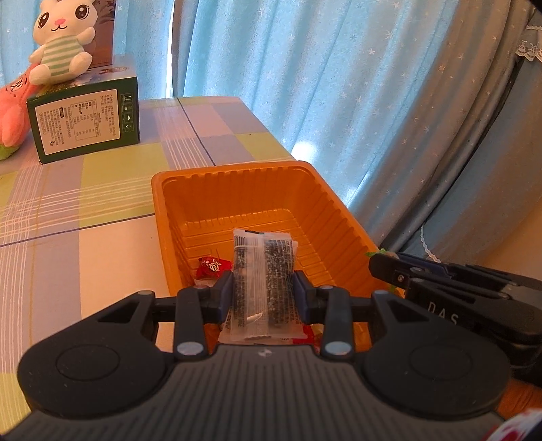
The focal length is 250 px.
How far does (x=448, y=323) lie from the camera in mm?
61

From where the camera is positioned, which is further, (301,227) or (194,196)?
(301,227)

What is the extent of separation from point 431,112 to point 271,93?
0.673 metres

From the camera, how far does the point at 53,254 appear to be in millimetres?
225

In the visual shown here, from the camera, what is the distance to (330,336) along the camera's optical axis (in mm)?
66

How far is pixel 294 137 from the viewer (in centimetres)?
83.7

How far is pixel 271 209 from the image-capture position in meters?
0.357

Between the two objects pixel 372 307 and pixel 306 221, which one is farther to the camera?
pixel 306 221

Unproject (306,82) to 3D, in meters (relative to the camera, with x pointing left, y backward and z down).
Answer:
(-0.121, -0.664, -0.384)

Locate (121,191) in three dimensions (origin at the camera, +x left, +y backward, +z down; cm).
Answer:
(20.4, -32.0, -3.4)

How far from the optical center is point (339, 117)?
2.616 ft

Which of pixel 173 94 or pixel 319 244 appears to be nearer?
pixel 319 244

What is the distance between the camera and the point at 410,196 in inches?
41.24

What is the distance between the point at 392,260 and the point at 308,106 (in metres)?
0.704

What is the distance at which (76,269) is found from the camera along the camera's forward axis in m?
0.226

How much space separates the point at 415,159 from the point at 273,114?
67.2 cm

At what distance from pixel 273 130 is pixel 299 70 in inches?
8.49

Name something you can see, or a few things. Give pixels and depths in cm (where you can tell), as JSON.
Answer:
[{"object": "orange tray", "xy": [237, 173], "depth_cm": 30.5}, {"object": "green box", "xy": [85, 119], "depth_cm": 31.7}, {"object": "red candy", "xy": [212, 266], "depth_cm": 25.2}, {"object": "clear packet", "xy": [263, 271]}]
